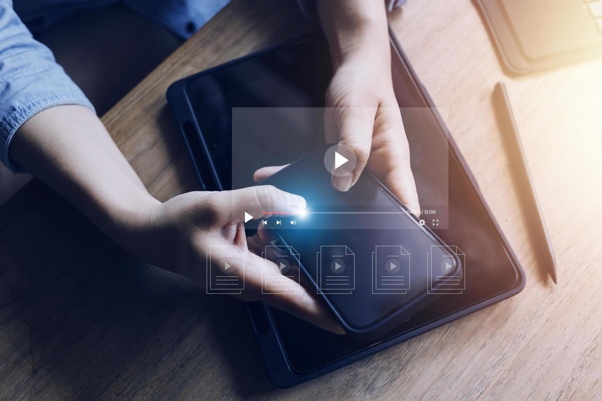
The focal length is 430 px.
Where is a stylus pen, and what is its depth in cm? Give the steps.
Location: (523, 180)
Endpoints: (496, 84), (554, 282)
Size in the image = √((554 − 496)² + (282 − 84)²) = 206 px
Actual size ≈ 16.7 cm
Depth = focal length × actual size ÷ size in the image = 430 × 16.7 ÷ 206 = 34.9 cm
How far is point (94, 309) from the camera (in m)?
0.322
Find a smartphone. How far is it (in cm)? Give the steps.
Location: (361, 248)
Endpoints: (274, 174), (426, 305)
Size in the image = √((426 − 274)² + (305 − 174)²) = 201 px
Actual size ≈ 13.7 cm
Depth = focal length × actual size ÷ size in the image = 430 × 13.7 ÷ 201 = 29.3 cm
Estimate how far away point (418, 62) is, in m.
0.374
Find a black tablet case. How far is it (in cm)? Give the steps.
Location: (261, 307)
Endpoints: (184, 79), (407, 339)
Size in the image = √((407 − 184)² + (339 − 79)²) = 343 px
Actual size ≈ 25.4 cm
Depth = focal length × actual size ÷ size in the image = 430 × 25.4 ÷ 343 = 31.8 cm
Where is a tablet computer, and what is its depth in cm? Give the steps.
Location: (295, 139)
Endpoints: (215, 67), (468, 312)
Size in the image = √((468 − 215)² + (312 − 67)²) = 352 px
Actual size ≈ 28.3 cm
Depth = focal length × actual size ÷ size in the image = 430 × 28.3 ÷ 352 = 34.6 cm
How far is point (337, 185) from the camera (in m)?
0.300
